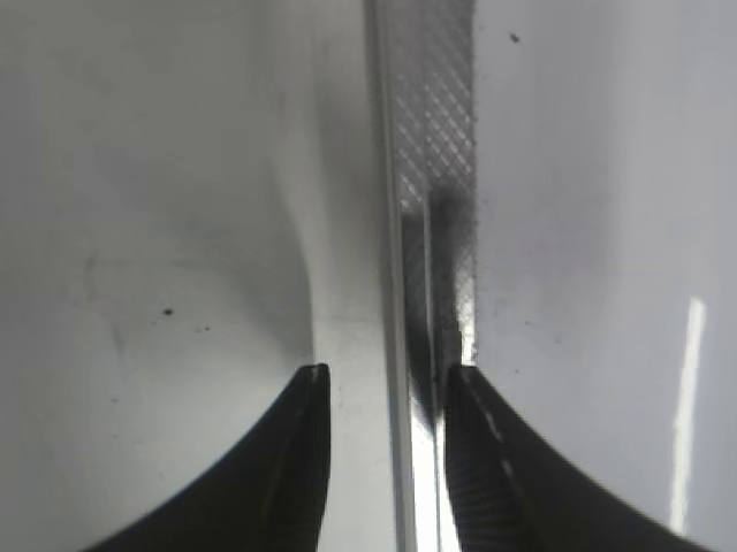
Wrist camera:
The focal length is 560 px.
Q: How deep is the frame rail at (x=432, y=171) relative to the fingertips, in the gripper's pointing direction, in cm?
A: 0.8 cm in the pointing direction.
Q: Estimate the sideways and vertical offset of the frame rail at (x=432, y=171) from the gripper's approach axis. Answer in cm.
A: Move the gripper 0.9 cm right and 5.2 cm up.
